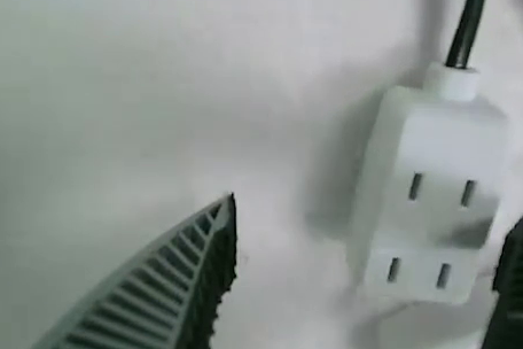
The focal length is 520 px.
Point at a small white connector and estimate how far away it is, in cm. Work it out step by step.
Position in the image: (427, 198)
Opposite edges: (410, 299), (450, 68)
Size in pixels = √((450 - 410)² + (299 - 68)²) = 234 px
Physical size ≈ 6.1 cm
Depth = focal length · physical size / size in pixels = 520 · 6.1 / 234 = 13.6 cm
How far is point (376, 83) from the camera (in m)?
0.135
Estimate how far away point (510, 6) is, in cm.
12.7
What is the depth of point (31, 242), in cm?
14.7
